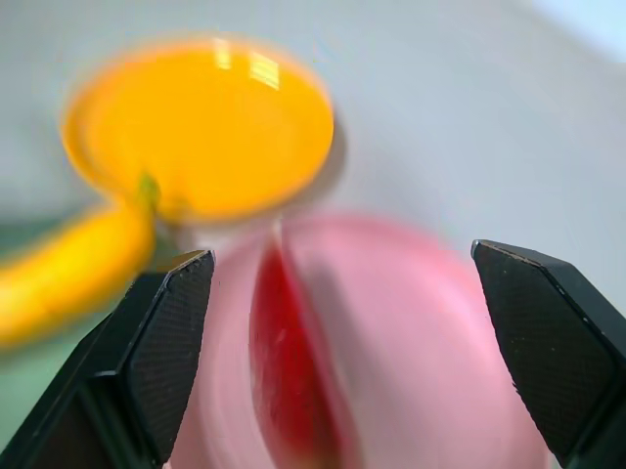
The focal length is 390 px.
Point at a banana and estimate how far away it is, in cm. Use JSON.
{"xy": [68, 277], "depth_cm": 18.3}
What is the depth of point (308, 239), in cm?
24.0
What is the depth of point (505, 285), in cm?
8.7
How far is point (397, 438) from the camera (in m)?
0.19
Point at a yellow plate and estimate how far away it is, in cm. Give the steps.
Location: (225, 156)
Edge pixels: (68, 153), (332, 109)
Size in the image = sqrt((332 - 68)^2 + (153 - 109)^2) = 268 px
Real size: about 19.1 cm
Depth = focal length * real size / size in the image = 390 * 19.1 / 268 = 27.8 cm
